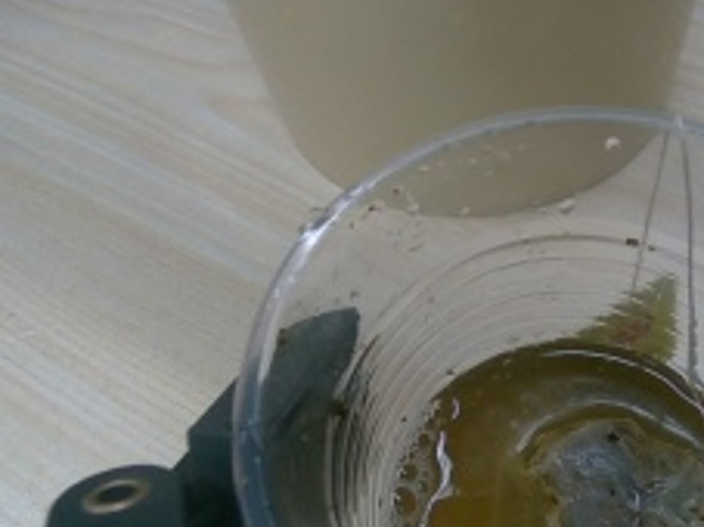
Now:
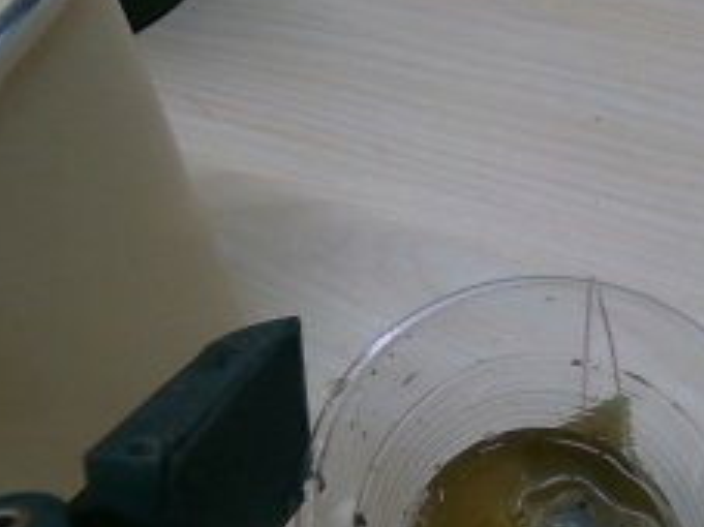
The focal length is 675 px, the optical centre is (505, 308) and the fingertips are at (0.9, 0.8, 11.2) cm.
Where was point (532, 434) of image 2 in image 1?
[565, 348]
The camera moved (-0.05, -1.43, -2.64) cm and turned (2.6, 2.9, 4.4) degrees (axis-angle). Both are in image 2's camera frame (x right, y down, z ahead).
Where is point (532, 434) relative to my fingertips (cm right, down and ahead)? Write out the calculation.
Same point in image 1: (565, 348)
Lens distortion: small
Without the rotation = (565, 348) rotated by (-2.6, -2.9, -4.4) degrees = (535, 375)
Parallax in y = 375 − 434 = -59 px
Pixels from centre = 375 − 308 = 67 px
Depth = (focal length × move down − pixels from centre × move ahead) ÷ parallax = (675 × (-1.43) − 67 × (-2.64)) ÷ (-59) = (-965.25 − (-176.88)) ÷ (-59) = -788.37 ÷ (-59) = 13.4 cm
Right of the camera = (x − centre x) × depth ÷ focal length = (532 − 505) × 13.4 ÷ 675 = 0.5 cm
Down from the camera = (y − centre y) × depth ÷ focal length = (434 − 308) × 13.4 ÷ 675 = 2.5 cm
From the fingertips = (right, down, depth) − fingertips = (0.5, 2.5, 13.4) − (0.9, 0.8, 11.2) = (-0.4, 1.7, 2.2) cm
Would the fingertips close on that exact spot? no
